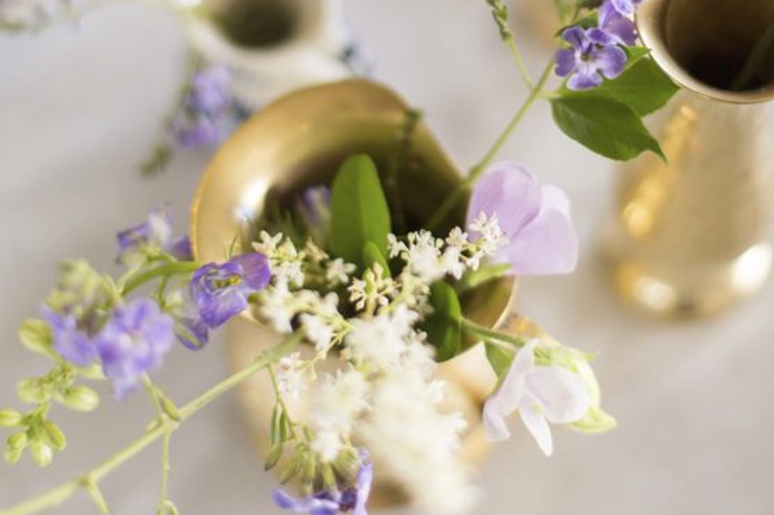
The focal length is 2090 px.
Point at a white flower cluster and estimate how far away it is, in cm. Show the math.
Location: (372, 359)
Edges: (352, 267), (430, 512)
Apparent size = sqrt((430 - 352)^2 + (512 - 267)^2) = 257 px
Actual size ≈ 5.8 cm
Distance = focal length * actual size / apparent size = 2090 * 5.8 / 257 = 47.2 cm
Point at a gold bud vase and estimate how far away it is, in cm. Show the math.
Location: (308, 162)
Edges: (270, 103), (471, 462)
Apparent size = sqrt((471 - 270)^2 + (462 - 103)^2) = 411 px
Actual size ≈ 11.0 cm
Distance = focal length * actual size / apparent size = 2090 * 11.0 / 411 = 55.9 cm
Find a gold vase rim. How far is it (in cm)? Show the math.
Location: (298, 131)
Edges: (215, 153), (512, 279)
Apparent size = sqrt((512 - 215)^2 + (279 - 153)^2) = 323 px
Actual size ≈ 8.6 cm
Distance = focal length * actual size / apparent size = 2090 * 8.6 / 323 = 55.6 cm
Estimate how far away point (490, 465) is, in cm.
64.8
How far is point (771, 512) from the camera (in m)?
0.644
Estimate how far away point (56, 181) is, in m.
0.697
